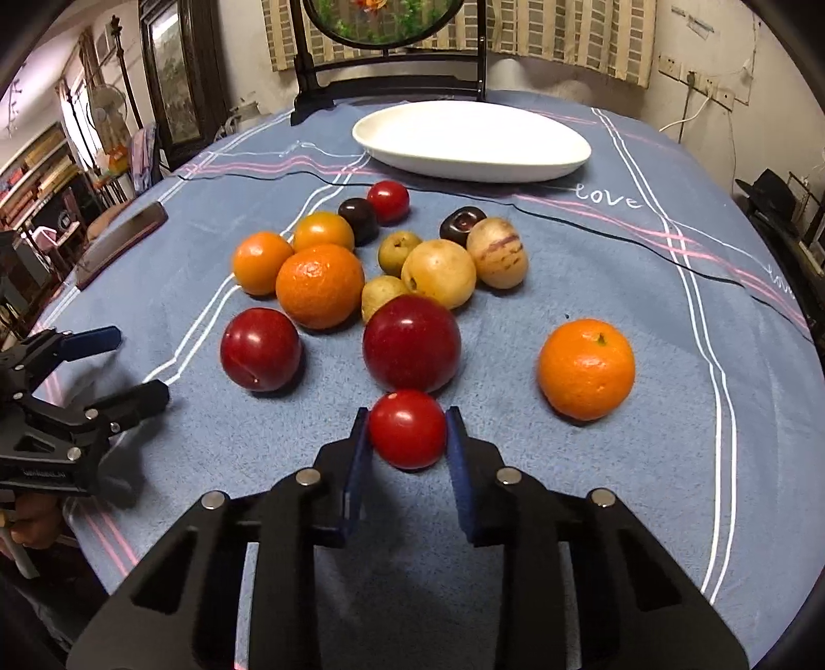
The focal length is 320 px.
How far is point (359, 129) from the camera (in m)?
0.29
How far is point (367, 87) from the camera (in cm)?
45.5
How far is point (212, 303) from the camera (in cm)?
18.0
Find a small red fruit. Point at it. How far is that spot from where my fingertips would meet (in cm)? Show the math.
Where the fingertips would meet: at (411, 423), depth ≈ 12.9 cm
Small red fruit: at (407, 429), depth ≈ 10.5 cm
Forward = object depth − fingertip depth = 10.5 − 12.9 = -2.4 cm
Right of the fingertips ≈ -0.1 cm
Down from the fingertips ≈ -0.5 cm
Total distance = √(forward² + right² + down²) = √((-2.4)² + (-0.1)² + (-0.5)²) = 2.5 cm
